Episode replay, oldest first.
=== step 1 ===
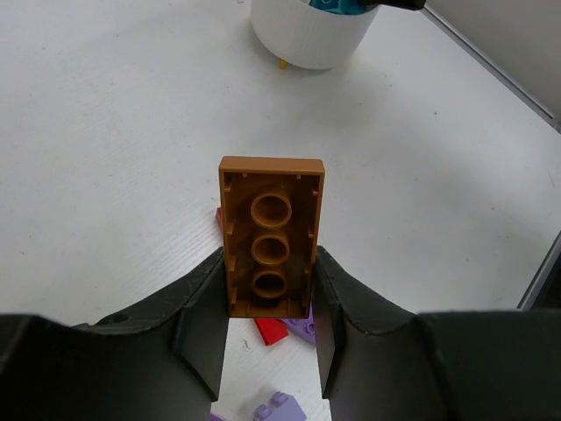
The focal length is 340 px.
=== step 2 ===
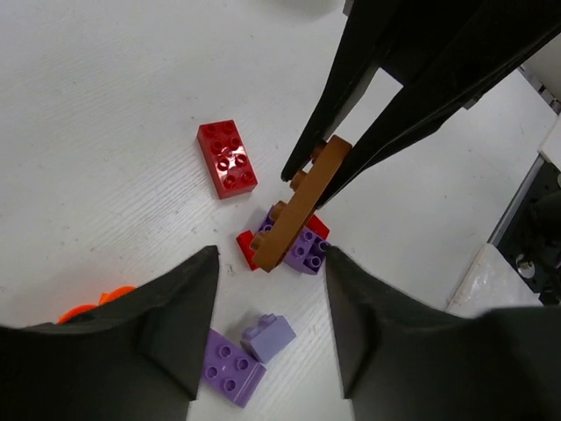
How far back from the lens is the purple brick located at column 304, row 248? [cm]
28.8 cm.

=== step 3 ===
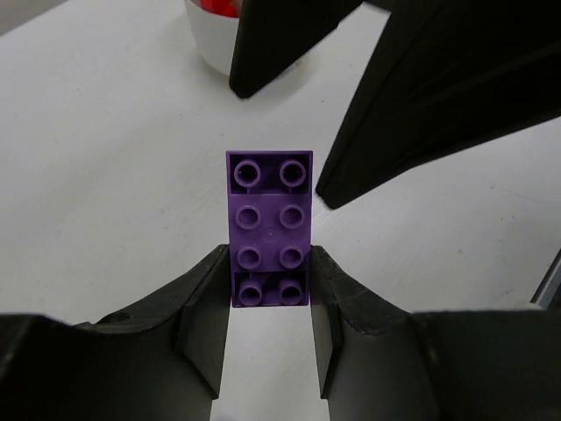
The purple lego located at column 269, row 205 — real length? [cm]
6.3 cm.

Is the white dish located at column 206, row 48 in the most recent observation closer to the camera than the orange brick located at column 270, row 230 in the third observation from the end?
No.

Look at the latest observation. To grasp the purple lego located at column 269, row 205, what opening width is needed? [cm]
3.2 cm.

